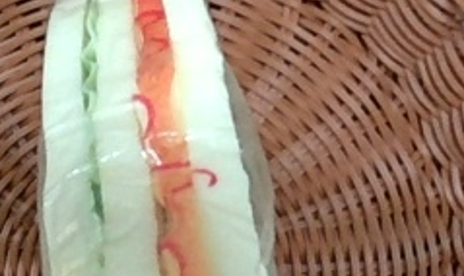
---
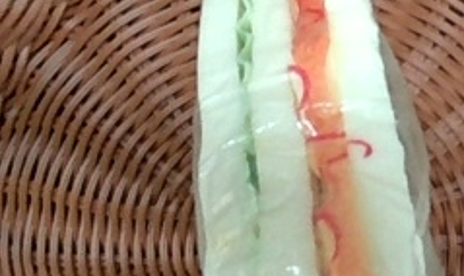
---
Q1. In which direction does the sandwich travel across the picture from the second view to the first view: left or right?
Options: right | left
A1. left

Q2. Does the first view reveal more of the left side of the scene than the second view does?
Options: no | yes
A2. no

